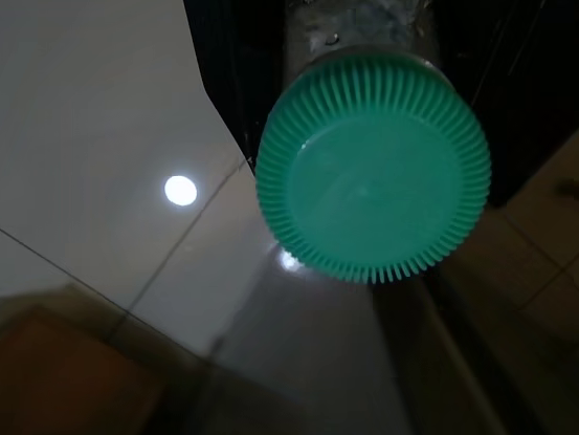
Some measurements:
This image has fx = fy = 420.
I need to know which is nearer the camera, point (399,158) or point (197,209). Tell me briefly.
I'd say point (399,158).

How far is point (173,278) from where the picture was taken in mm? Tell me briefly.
It's 747 millimeters away.

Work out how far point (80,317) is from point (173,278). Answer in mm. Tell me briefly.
Somewhere around 198 millimeters.

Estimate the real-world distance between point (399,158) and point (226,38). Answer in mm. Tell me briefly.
Approximately 35 millimeters.

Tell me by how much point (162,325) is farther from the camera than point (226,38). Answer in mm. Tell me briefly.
Point (162,325) sits 709 millimeters further back.

